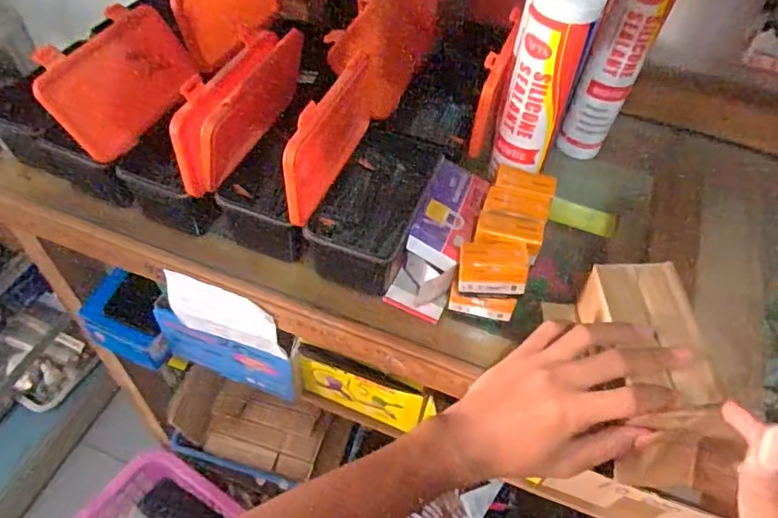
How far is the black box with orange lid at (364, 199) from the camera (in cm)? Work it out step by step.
Edges: (393, 131), (331, 282)
True size ≈ 13.4 cm
Apparent size = sqrt((393 - 331)^2 + (282 - 131)^2) = 163 px
Focal length ≈ 560 px
Depth = focal length * true size / apparent size = 560 * 13.4 / 163 = 46.0 cm
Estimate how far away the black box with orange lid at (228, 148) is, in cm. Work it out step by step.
Edges: (293, 27), (282, 260)
True size ≈ 19.7 cm
Apparent size = sqrt((293 - 282)^2 + (260 - 27)^2) = 233 px
Depth = focal length * true size / apparent size = 560 * 19.7 / 233 = 47.3 cm
